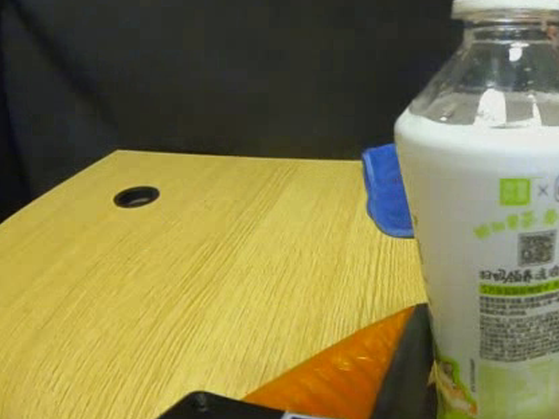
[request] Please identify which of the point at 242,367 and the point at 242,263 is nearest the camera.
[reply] point at 242,367
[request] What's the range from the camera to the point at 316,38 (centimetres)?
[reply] 41.1
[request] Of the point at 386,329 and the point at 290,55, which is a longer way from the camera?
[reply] point at 290,55
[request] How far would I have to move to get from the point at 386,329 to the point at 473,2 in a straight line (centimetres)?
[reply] 11.5
